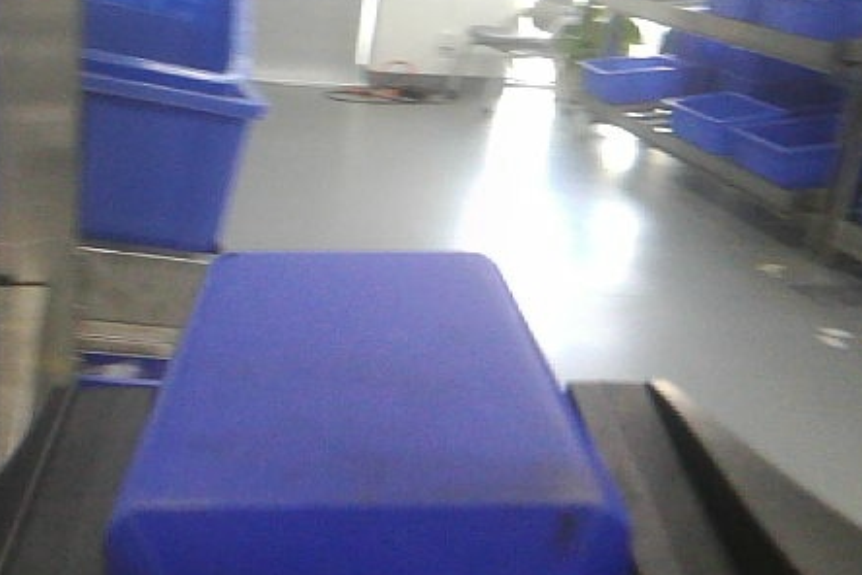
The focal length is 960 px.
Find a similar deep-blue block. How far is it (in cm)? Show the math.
Location: (362, 474)
Opposite edges: (129, 469), (602, 469)
Size in pixels = 602 - 129 = 473 px
Actual size ~ 3.9 cm
Distance from the camera = focal length * actual size / size in pixels = 960 * 3.9 / 473 = 7.9 cm
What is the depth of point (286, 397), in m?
0.091
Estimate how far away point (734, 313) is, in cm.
264.7
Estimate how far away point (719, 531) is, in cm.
8.8
